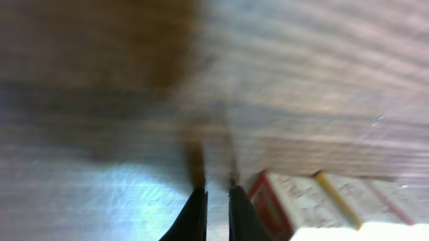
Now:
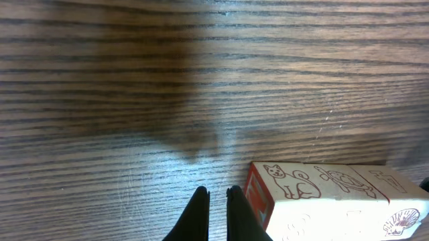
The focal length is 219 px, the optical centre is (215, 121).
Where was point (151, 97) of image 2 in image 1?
[193, 56]
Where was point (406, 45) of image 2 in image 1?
out of view
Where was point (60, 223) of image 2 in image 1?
[25, 203]
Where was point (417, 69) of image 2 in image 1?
out of view
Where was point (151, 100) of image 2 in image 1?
[191, 60]
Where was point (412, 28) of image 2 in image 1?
out of view
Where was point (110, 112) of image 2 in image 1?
[131, 66]
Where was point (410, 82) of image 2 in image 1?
out of view
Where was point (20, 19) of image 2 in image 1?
out of view
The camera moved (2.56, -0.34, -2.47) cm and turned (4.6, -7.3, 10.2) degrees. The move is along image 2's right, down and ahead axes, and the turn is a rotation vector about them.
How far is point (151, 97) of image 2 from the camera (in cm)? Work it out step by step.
Same point in image 1: (193, 56)
Lens distortion: small
With the camera's turn undone = (193, 56) rotated by (-4.6, 7.3, -10.2) degrees = (212, 77)
Parallax in x = 212 - 151 = 61 px
Pixels from centre = 212 - 215 = -3 px
Depth = (focal length · move right - pixels from centre · move ahead) / parallax = (219 · 2.56 - (-3) · (-2.47)) / 61 = (560.64 - 7.41) / 61 = 553.23 / 61 = 9.1 cm
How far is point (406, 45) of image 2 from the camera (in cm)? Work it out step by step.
Same point in image 1: out of view, so can't triangulate
Depth ≈ 10.2 cm
